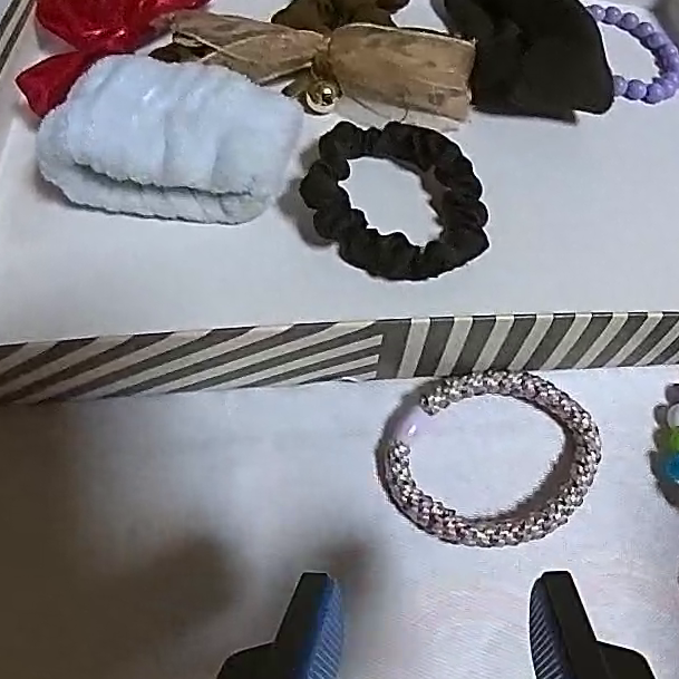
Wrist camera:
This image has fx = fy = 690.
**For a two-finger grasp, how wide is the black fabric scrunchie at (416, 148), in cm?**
6.1 centimeters

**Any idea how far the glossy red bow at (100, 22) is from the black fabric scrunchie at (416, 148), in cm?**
14.9 centimeters

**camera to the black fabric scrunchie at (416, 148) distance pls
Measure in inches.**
9.1 inches

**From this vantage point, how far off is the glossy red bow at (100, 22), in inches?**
8.9 inches

